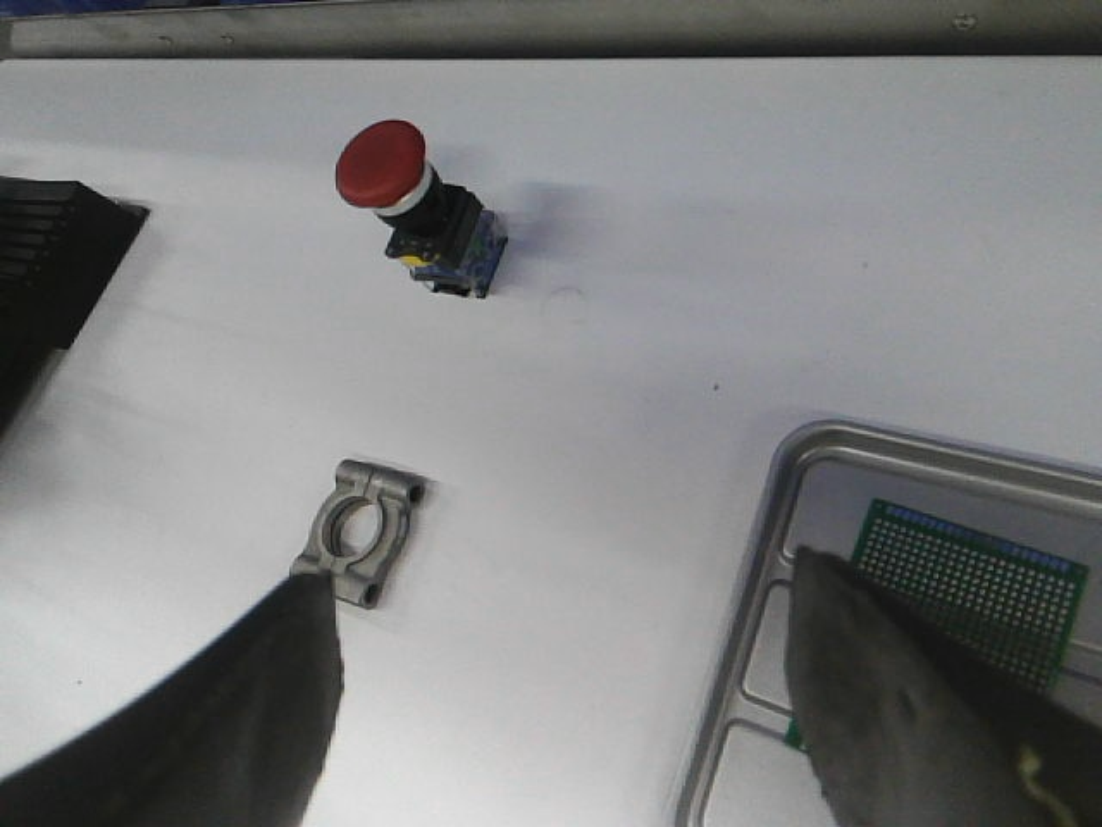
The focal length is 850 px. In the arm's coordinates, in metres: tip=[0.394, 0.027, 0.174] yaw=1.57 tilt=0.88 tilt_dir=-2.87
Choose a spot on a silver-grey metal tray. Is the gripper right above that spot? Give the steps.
Silver-grey metal tray: pixel (835, 466)
Where the gripper would land: (741, 739)
Error right in the image ≈ 0.041 m
Error up in the image ≈ 0.081 m
Image right, in the arm's axes = (cos(yaw), sin(yaw)) = (cos(1.57), sin(1.57)) = (0.001, 1.000)
Image up, in the arm's axes = (-sin(yaw), cos(yaw)) = (-1.000, 0.001)
Move = error right * image right + error up * image up = 0.041 * (0.001, 1.000) + 0.081 * (-1.000, 0.001) = (-0.081, 0.041) m
New position = tip + move = (0.394, 0.027) + (-0.081, 0.041) = (0.313, 0.068) m
Length of the move = sqrt((-0.081)^2 + 0.041^2) = 0.091 m
Lined up (within 0.02 m)? 0.091 >= 0.02, so no
